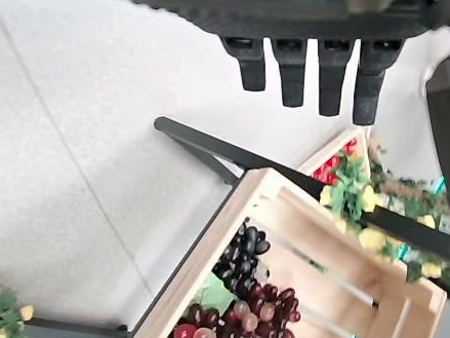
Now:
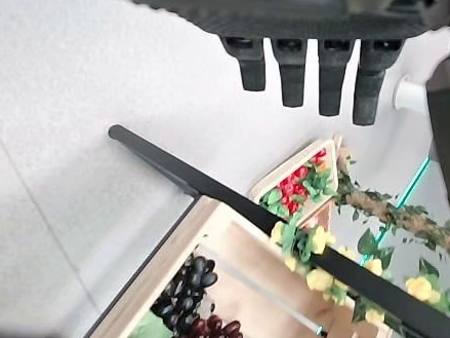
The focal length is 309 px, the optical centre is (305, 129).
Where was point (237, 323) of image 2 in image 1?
[291, 290]
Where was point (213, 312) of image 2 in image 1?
[268, 280]
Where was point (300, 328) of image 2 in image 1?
[352, 297]
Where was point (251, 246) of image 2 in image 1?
[299, 217]
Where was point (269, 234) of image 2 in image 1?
[318, 198]
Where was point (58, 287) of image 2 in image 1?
[117, 273]
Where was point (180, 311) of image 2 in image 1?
[239, 275]
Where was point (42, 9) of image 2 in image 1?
[90, 8]
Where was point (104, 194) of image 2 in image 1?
[152, 184]
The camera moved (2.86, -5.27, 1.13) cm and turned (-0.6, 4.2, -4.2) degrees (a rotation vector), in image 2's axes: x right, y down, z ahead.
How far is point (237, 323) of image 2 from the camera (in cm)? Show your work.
Same point in image 1: (291, 290)
Lens distortion: small
With the camera's turn undone = (291, 290) rotated by (0.6, -4.2, 4.2) degrees = (257, 285)
Shift in y = 285 - 323 = -38 px
Pixels from centre = 285 - 129 = 156 px
Depth = (focal length · move down - pixels from centre · move ahead) / shift = (309 · (-5.27) - 156 · 1.13) / (-38) = (-1628.43 - 176.28) / (-38) = -1804.71 / (-38) = 47.5 cm
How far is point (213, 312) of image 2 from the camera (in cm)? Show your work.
Same point in image 1: (268, 280)
Lens distortion: small
With the camera's turn undone = (268, 280) rotated by (0.6, -4.2, 4.2) degrees = (234, 274)
Shift in y = 274 - 312 = -38 px
Pixels from centre = 274 - 129 = 145 px
Depth = (focal length · move down - pixels from centre · move ahead) / shift = (309 · (-5.27) - 145 · 1.13) / (-38) = (-1628.43 - 163.85) / (-38) = -1792.28 / (-38) = 47.2 cm
